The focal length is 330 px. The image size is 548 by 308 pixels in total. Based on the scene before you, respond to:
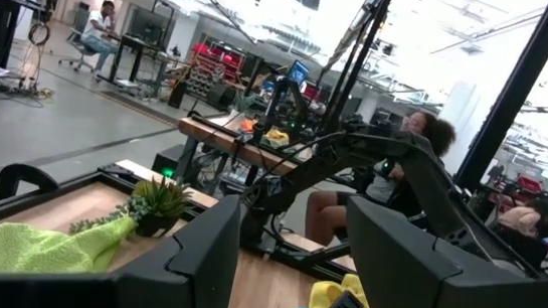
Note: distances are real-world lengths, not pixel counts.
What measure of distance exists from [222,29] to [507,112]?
5.298m

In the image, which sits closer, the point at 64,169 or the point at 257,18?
the point at 64,169

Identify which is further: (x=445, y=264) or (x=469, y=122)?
(x=469, y=122)

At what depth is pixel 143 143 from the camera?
147.70 inches

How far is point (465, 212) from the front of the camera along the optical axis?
425 mm

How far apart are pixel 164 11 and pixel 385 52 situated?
359.0cm

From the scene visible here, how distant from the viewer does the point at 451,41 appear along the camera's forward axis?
453.2 cm

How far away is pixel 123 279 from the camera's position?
3.5cm

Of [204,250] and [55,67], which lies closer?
[204,250]

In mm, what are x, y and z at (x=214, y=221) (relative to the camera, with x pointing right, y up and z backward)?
(-15, -17, -83)

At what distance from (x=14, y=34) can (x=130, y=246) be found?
4293 mm

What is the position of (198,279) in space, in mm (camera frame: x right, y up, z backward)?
(-15, -24, -62)

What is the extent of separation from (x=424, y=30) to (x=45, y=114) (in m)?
4.908

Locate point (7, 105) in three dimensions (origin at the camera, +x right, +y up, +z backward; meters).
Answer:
(-2.716, 0.497, -3.251)

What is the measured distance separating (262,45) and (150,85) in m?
2.005

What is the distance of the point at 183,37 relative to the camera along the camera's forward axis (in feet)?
17.994

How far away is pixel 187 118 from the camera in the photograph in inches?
73.24

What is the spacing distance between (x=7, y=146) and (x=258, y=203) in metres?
2.727

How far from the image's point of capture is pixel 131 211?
1.915 ft

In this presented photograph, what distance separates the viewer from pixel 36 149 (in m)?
2.643

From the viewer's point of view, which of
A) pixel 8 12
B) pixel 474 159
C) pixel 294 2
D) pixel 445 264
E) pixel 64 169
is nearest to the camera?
pixel 445 264

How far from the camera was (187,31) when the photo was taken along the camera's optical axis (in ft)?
17.906

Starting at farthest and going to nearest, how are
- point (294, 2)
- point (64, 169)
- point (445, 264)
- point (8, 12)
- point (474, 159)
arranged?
point (294, 2)
point (8, 12)
point (64, 169)
point (474, 159)
point (445, 264)
